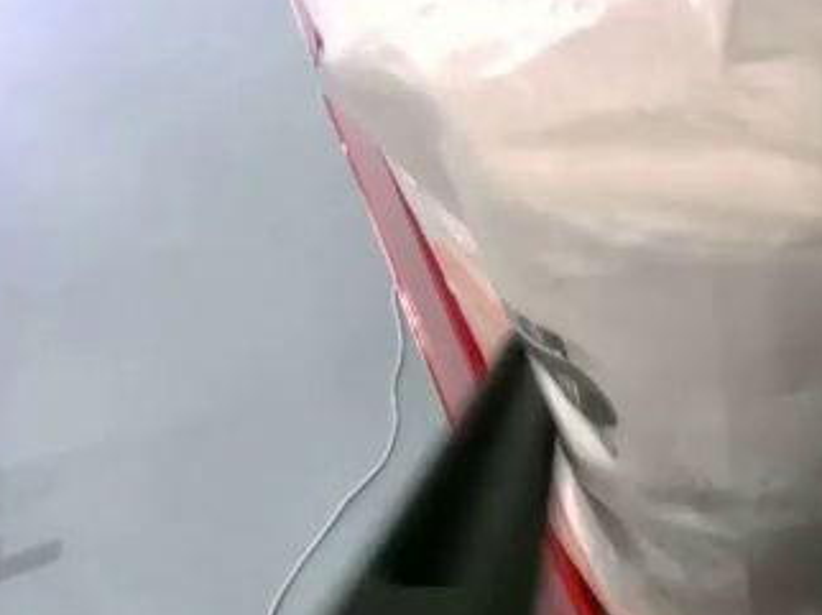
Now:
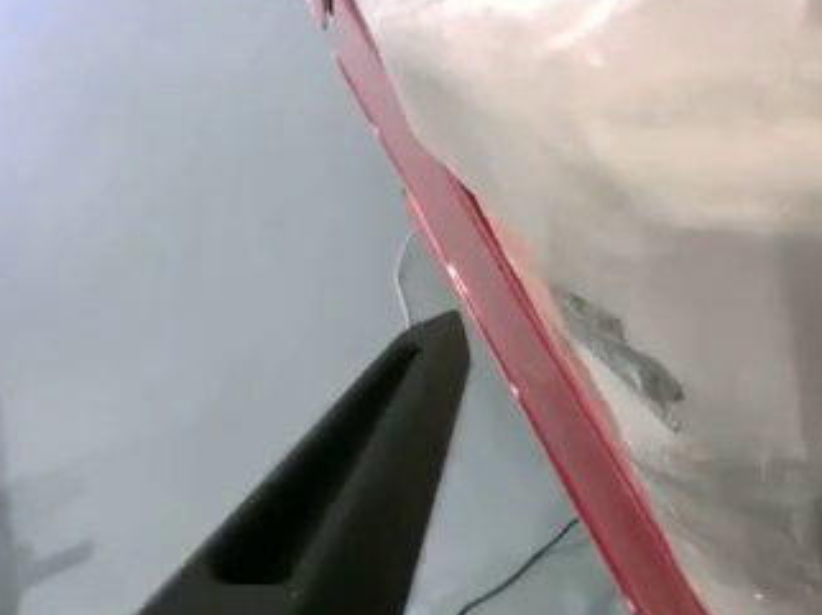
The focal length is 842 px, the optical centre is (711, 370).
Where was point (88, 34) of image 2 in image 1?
[107, 30]
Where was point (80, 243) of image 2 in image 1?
[79, 237]
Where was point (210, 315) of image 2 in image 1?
[203, 318]
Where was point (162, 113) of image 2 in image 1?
[173, 113]
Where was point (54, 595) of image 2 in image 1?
[18, 594]
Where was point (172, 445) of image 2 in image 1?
[152, 448]
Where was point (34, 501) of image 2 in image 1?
[6, 496]
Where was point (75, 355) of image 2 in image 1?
[63, 350]
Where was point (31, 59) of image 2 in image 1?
[49, 51]
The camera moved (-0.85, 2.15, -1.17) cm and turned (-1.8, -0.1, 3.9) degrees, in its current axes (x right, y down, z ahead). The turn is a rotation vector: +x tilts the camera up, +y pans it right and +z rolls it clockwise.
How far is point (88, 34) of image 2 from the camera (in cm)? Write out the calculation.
Same point in image 1: (107, 30)
Lens distortion: small
Corrected for the turn = (107, 30) rotated by (1.8, 0.1, -3.9) degrees = (79, 42)
Parallax in x = 79 - 88 = -9 px, too small to triangulate
Estimated depth ≈ 185.1 cm
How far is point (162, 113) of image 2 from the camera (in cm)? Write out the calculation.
Same point in image 1: (173, 113)
Lens distortion: small
Corrected for the turn = (173, 113) rotated by (1.8, 0.1, -3.9) degrees = (153, 122)
Parallax in x = 153 - 162 = -9 px, too small to triangulate
Estimated depth ≈ 171.6 cm
